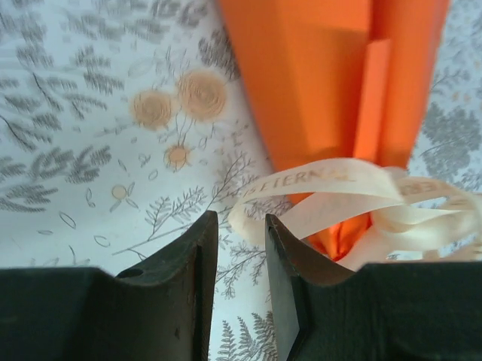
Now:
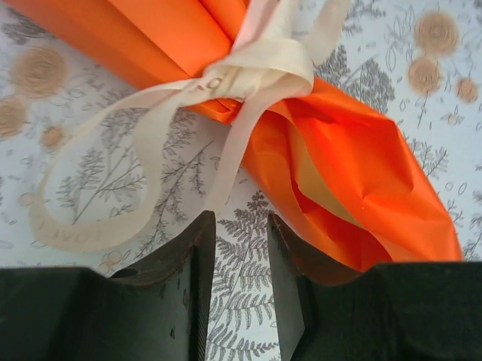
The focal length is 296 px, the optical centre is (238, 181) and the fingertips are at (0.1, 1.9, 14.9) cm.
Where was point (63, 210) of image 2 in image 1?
[144, 224]
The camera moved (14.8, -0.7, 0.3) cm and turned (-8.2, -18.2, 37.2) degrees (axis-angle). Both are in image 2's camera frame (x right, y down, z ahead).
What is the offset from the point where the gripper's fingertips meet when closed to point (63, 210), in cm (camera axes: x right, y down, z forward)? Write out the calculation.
Same point in image 1: (144, 224)
Lens distortion: small
Without the rotation = (144, 224) rotated by (8.2, 18.2, -37.2) degrees = (265, 200)
Shift in x = 265 − 63 = 202 px
Pixels from centre = 265 − 238 = 27 px
Depth = (focal length × move right − pixels from centre × move ahead) / shift = (296 × 14.8 − 27 × 0.3) / 202 = (4380.8 − 8.1) / 202 = 4372.7 / 202 = 21.6 cm
Right of the camera ≈ -12.9 cm
Down from the camera ≈ 2.2 cm
From the fingertips = (right, down, depth) − fingertips = (-12.9, 2.2, 21.6) − (0.1, 1.9, 14.9) = (-13.0, 0.3, 6.7) cm
Is that point where the fingertips would close? no
